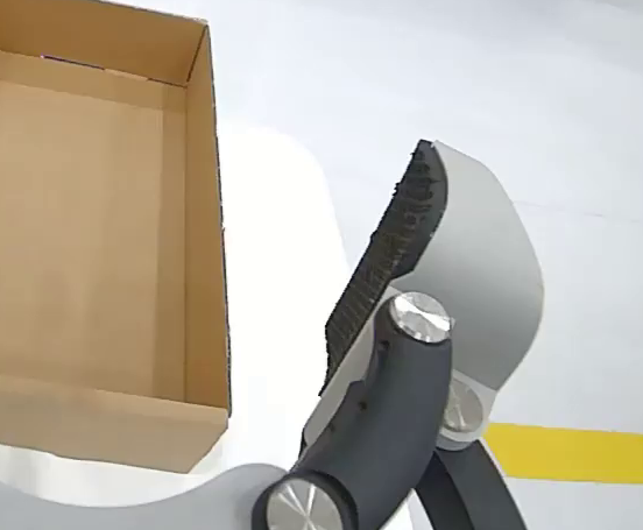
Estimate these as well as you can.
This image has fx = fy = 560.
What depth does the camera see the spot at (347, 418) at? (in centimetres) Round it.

8 cm

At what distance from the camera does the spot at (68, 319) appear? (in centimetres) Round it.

31 cm

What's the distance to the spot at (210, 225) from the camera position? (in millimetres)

329 mm

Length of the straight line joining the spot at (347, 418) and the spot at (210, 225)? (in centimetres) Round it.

26 cm

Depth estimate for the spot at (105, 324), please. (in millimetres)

318 mm

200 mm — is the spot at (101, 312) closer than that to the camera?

no

